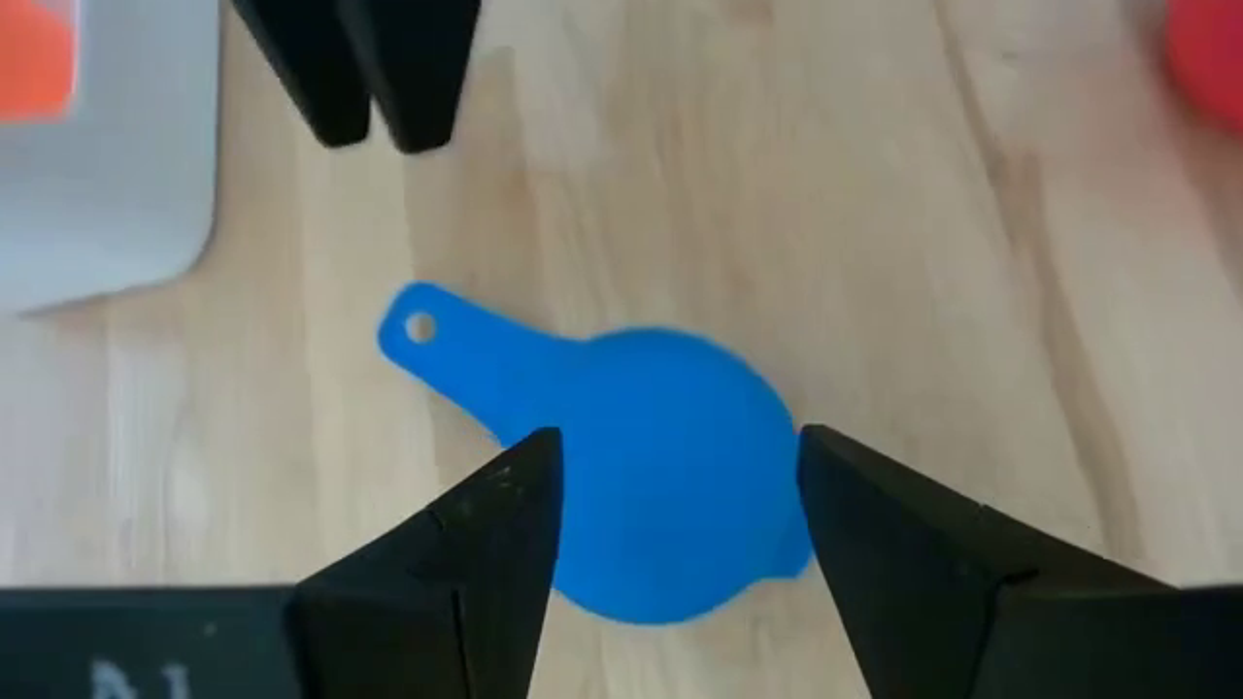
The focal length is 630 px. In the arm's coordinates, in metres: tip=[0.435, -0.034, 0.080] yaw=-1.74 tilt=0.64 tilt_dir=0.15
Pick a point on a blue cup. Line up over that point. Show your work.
Blue cup: pixel (641, 466)
Spot straight below the gripper: (707, 477)
Gap right in the image ~ -0.015 m
Gap up in the image ~ 0.003 m
Image right, in the arm's axes = (cos(yaw), sin(yaw)) = (cos(-1.74), sin(-1.74)) = (-0.168, -0.986)
Image up, in the arm's axes = (-sin(yaw), cos(yaw)) = (0.986, -0.168)
Move = gap right * image right + gap up * image up = -0.015 * (-0.168, -0.986) + 0.003 * (0.986, -0.168) = (0.005, 0.014) m
New position = tip + move = (0.435, -0.034) + (0.005, 0.014) = (0.440, -0.020) m
Distance to move = sqrt(0.005**2 + 0.014**2) = 0.015 m
Already lined up (within 0.02 m)? 0.015 < 0.02, so yes
